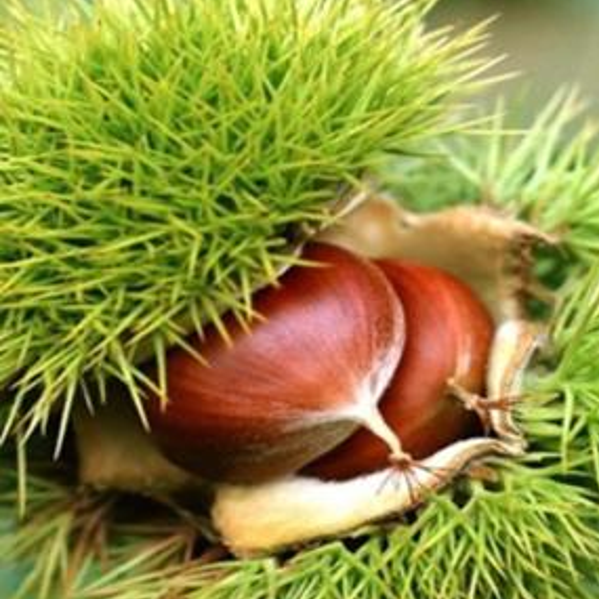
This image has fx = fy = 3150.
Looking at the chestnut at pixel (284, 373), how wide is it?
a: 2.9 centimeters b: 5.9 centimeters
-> a
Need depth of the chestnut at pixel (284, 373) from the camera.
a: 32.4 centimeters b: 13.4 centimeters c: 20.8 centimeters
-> a
